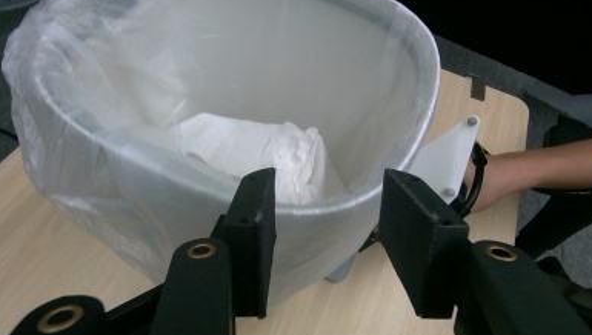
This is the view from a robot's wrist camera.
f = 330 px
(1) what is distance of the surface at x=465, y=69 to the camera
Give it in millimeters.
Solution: 1522
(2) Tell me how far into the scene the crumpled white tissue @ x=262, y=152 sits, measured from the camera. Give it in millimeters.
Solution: 287
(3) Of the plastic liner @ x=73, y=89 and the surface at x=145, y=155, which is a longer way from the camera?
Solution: plastic liner @ x=73, y=89
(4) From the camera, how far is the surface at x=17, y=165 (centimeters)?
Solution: 39.9
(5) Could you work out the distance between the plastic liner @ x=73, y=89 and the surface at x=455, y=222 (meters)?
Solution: 0.182
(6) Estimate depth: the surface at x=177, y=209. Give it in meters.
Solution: 0.145
